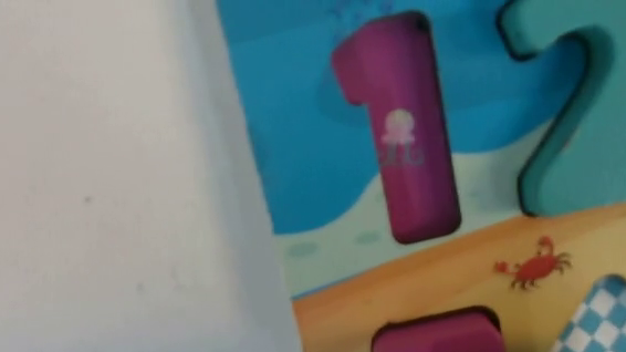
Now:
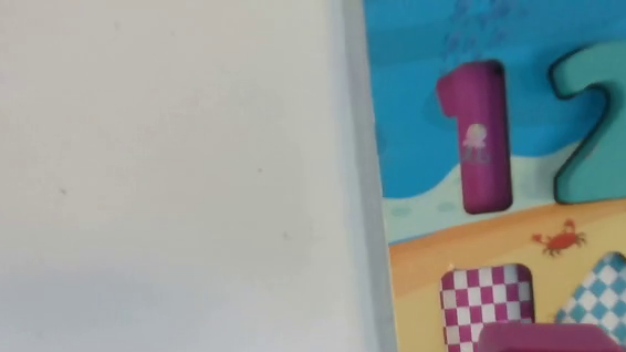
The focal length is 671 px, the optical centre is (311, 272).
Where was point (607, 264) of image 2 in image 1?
[601, 288]
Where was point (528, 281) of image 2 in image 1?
[495, 328]
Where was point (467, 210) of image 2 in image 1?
[398, 239]
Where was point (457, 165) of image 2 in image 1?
[376, 175]
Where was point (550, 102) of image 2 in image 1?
[503, 66]
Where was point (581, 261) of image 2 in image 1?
[565, 292]
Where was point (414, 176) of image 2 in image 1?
[315, 198]
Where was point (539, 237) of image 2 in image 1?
[504, 266]
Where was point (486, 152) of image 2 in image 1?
[416, 149]
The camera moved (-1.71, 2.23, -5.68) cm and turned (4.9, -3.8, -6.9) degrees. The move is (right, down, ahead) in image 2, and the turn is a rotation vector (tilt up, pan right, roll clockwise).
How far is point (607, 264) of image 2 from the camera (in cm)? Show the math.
Same point in image 1: (601, 288)
Lens distortion: small
Without the rotation = (601, 288) rotated by (-4.9, 3.8, 6.9) degrees = (650, 386)
Shift in y = 386 - 264 = 122 px
Pixels from centre = 386 - 272 = 114 px
Depth = (focal length × move down - pixels from centre × move ahead) / shift = (671 × 2.23 - 114 × (-5.68)) / 122 = (1496.33 - (-647.52)) / 122 = 2143.85 / 122 = 17.6 cm
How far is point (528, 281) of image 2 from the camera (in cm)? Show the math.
Same point in image 1: (495, 328)
Lens distortion: small
Without the rotation = (495, 328) rotated by (-4.9, 3.8, 6.9) degrees = (534, 413)
Shift in y = 413 - 281 = 132 px
Pixels from centre = 413 - 272 = 141 px
Depth = (focal length × move down - pixels from centre × move ahead) / shift = (671 × 2.23 - 141 × (-5.68)) / 132 = (1496.33 - (-800.88)) / 132 = 2297.21 / 132 = 17.4 cm
